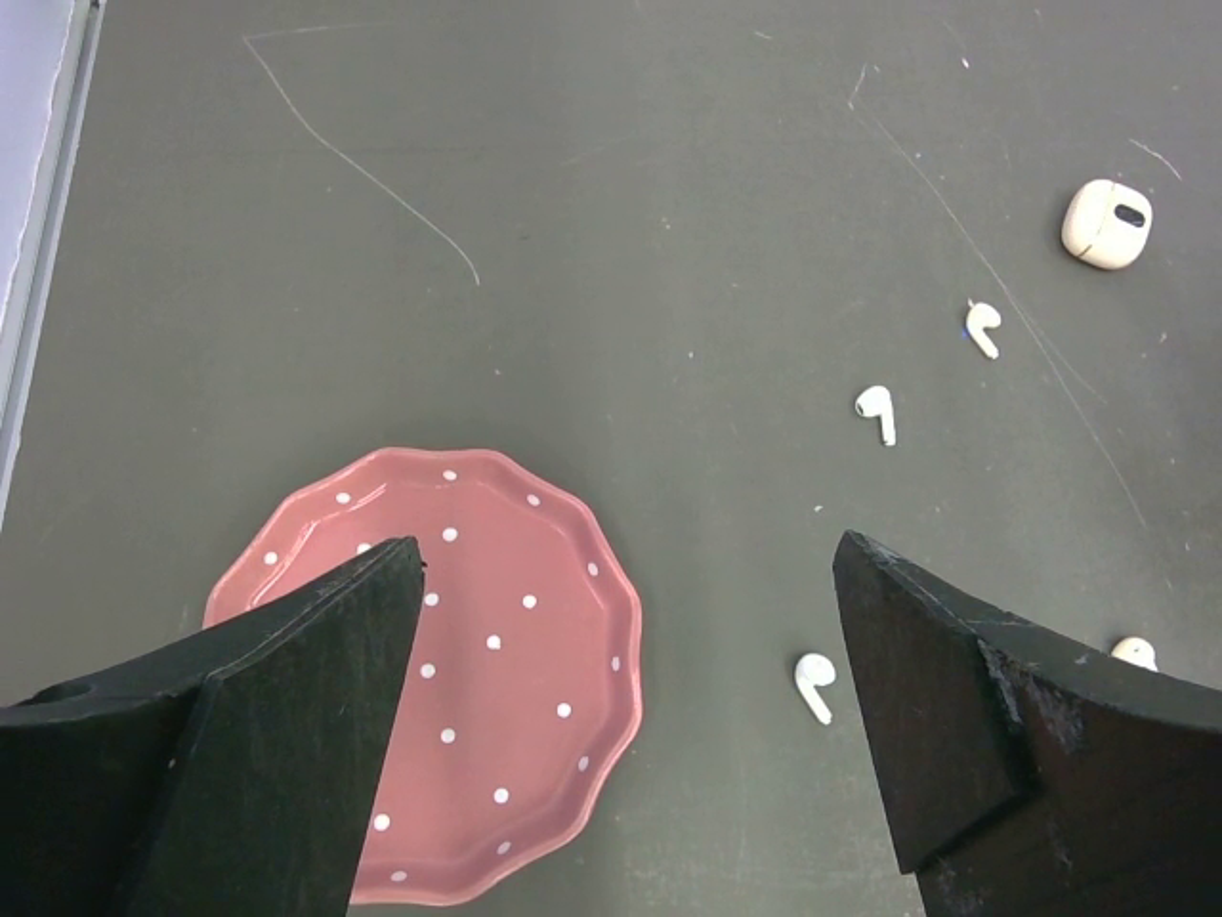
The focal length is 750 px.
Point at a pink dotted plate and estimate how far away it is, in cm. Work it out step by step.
Pixel: (520, 707)
Edges: (345, 468), (549, 849)
Apparent size = √((549 - 345)² + (849 - 468)²) = 432 px
Real size ≈ 19.3 cm
Distance = focal length · real size / apparent size = 750 · 19.3 / 432 = 33.5 cm
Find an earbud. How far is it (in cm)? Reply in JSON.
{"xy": [875, 400], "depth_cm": 40.2}
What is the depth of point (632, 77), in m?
0.474
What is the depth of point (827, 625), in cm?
36.4
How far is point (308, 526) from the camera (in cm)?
35.3
